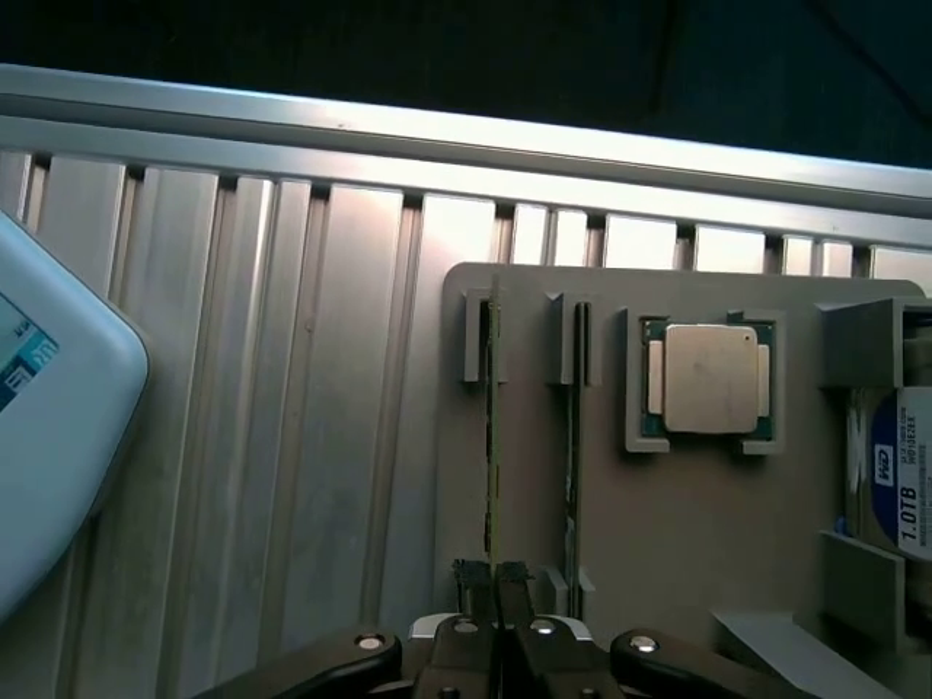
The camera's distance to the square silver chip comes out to 22 centimeters.
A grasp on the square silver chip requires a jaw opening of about 4 centimeters.
